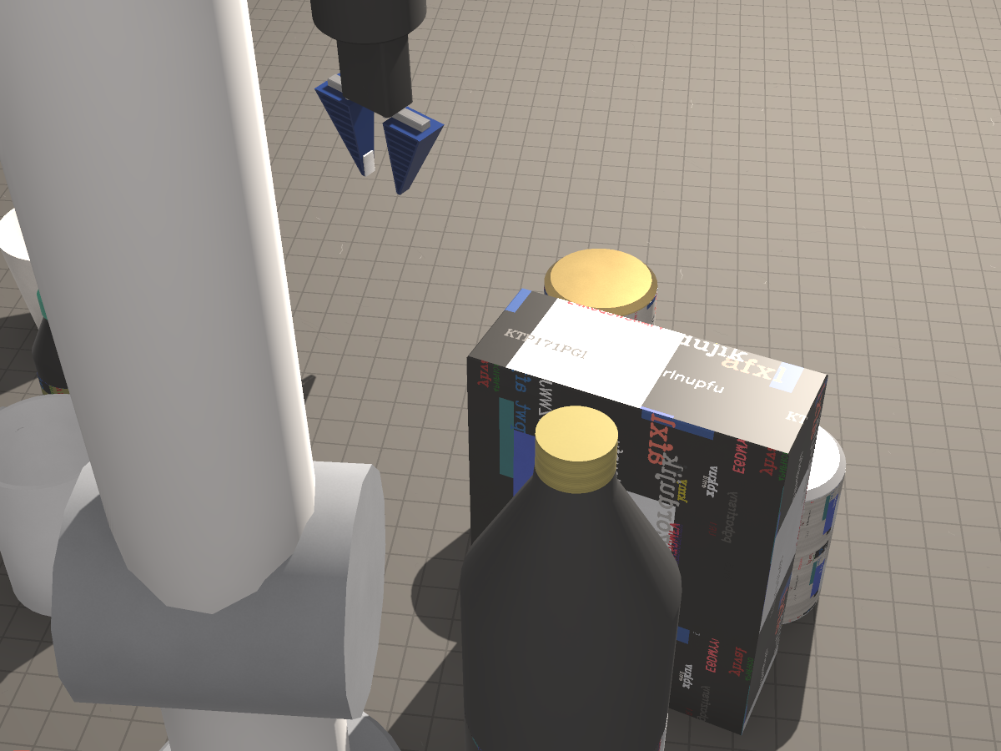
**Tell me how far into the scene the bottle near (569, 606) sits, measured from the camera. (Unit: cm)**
53.2 centimeters.

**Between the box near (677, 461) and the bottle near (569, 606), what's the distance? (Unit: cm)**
17.5 centimeters.

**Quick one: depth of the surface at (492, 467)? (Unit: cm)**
75.3 centimeters.

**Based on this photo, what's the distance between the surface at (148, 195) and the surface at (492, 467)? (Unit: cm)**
35.3 centimeters.

